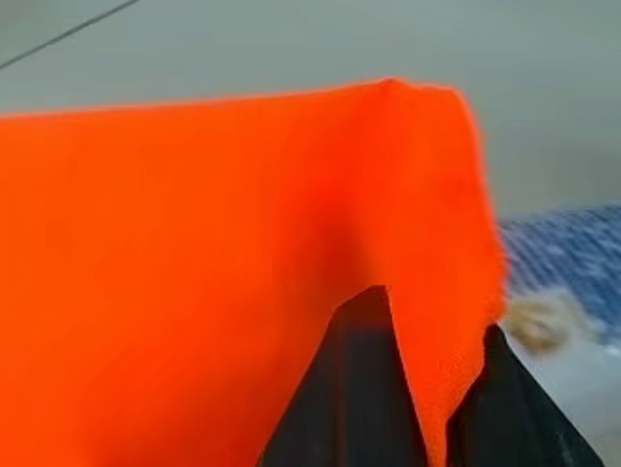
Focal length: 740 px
Prompt: Need depth of the point at x=586, y=210 from the camera. Use millimeters. A rough figure will do.
Response: 143 millimeters

Prompt: For the log: distance between the point at x=483, y=291 and the point at x=64, y=15 in millimeters? A rough figure will do.
Response: 277 millimeters

Prompt: Farther one, the point at x=439, y=145 or the point at x=64, y=15?
Response: The point at x=64, y=15

Prompt: distance from camera to the point at x=483, y=291 in millimeters? A rough figure will do.
Response: 76 millimeters

Prompt: please estimate depth for the point at x=447, y=362
Use millimeters. A rough figure will do.
Response: 69 millimeters

Prompt: how far away is the point at x=383, y=347 from the camera in this shot
Use millimeters. A rough figure will do.
Response: 72 millimeters

Prompt: depth of the point at x=400, y=304
Use millimeters. A rough figure will do.
Response: 79 millimeters

